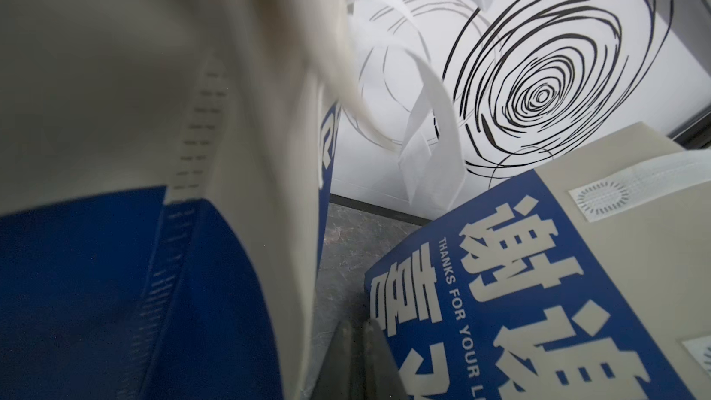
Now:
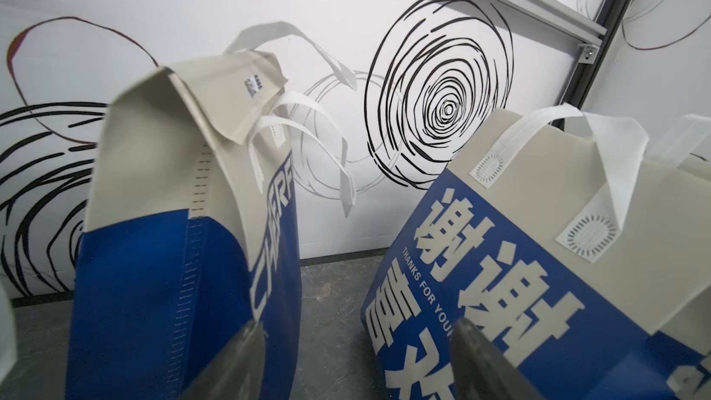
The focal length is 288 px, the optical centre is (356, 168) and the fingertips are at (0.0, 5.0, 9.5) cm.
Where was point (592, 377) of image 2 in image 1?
out of view
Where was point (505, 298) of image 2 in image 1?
[568, 373]
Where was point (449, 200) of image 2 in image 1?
[525, 211]
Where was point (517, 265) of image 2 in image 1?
[602, 341]
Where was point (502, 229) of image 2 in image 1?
[593, 284]
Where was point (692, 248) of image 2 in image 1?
out of view
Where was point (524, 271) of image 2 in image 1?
[611, 355]
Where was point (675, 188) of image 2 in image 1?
out of view
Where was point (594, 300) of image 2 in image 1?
out of view
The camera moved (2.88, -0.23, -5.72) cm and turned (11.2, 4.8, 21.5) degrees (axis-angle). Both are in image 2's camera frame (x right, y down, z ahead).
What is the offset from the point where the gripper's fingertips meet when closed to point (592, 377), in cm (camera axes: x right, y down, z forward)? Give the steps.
Match in image 1: out of view, so can't triangulate
Estimated depth ≈ 14.4 cm
Right of the camera ≈ 11.9 cm
Down from the camera ≈ 9.8 cm
Offset = (right, down, depth) − fingertips = (11.9, 9.8, 14.4) − (0.0, 5.0, 9.5) = (11.9, 4.8, 4.9) cm
Is that point where the fingertips would close? no
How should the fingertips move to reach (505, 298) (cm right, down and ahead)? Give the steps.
Match in image 1: (568, 373)
Lens distortion: small
Without the rotation = (568, 373) rotated by (-11.2, -4.8, -21.5) degrees = (632, 349)
Parallax in x = 632 − 505 = 127 px
Pixels from centre = 632 − 356 = 276 px
Depth = (focal length × move right − pixels from centre × move ahead) ÷ parallax = (288 × 2.88 − 276 × (-5.72)) ÷ 127 = (829.44 − (-1578.72)) ÷ 127 = 2408.16 ÷ 127 = 19.0 cm
Right of the camera ≈ 9.9 cm
Down from the camera ≈ 8.0 cm
Offset = (right, down, depth) − fingertips = (9.9, 8.0, 19.0) − (0.0, 5.0, 9.5) = (9.9, 3.0, 9.5) cm
Is that point where the fingertips would close? no
